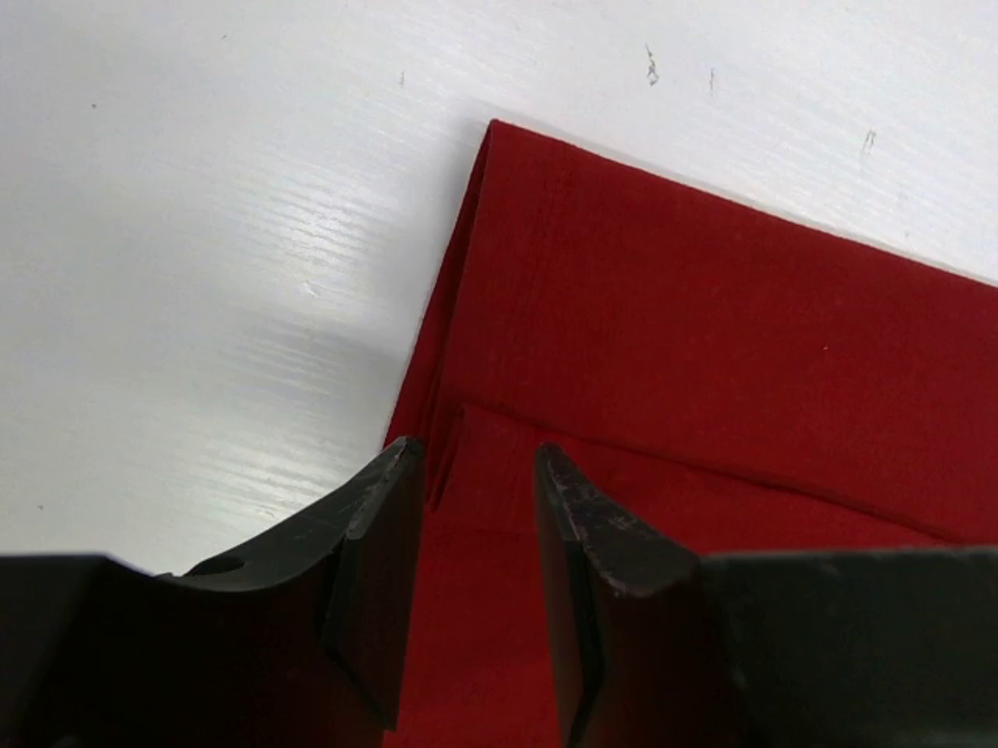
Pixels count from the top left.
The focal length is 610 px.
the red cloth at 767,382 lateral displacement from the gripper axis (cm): right by 9.3
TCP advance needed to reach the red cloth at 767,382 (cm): 4.4
